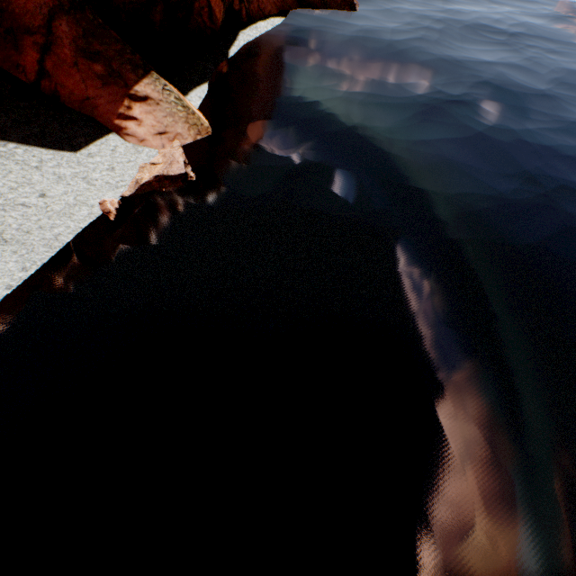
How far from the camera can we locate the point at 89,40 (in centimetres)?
1150

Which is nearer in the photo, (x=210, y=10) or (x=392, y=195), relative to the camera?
(x=392, y=195)

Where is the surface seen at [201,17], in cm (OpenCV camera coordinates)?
(-510, -1589, 1692)

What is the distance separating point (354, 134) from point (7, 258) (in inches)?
557

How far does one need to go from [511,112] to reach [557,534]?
65.2 ft

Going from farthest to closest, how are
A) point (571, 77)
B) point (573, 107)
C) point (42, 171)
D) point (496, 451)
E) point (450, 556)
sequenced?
point (571, 77)
point (573, 107)
point (42, 171)
point (496, 451)
point (450, 556)

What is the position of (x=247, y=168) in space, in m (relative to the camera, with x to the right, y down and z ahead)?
(-1.68, -4.88, 11.80)

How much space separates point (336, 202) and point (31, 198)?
10238mm

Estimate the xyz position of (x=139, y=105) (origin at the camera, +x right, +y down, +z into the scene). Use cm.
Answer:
(-609, -745, 1177)

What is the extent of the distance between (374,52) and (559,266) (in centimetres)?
1858

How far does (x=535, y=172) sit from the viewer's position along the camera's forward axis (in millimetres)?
13359

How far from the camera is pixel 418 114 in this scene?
1553 centimetres

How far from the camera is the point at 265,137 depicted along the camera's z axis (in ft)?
42.9

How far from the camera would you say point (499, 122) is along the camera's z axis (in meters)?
15.7

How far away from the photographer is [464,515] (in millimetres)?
6090

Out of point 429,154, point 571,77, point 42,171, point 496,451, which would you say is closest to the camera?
point 496,451

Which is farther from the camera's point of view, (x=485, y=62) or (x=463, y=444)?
(x=485, y=62)

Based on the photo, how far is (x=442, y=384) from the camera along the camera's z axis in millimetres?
7566

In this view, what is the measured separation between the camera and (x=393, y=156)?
13156mm

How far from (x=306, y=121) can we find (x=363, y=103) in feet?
13.2

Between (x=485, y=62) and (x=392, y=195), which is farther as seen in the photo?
(x=485, y=62)

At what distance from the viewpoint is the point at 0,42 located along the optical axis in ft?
33.7

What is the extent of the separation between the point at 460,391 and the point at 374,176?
8.80 m
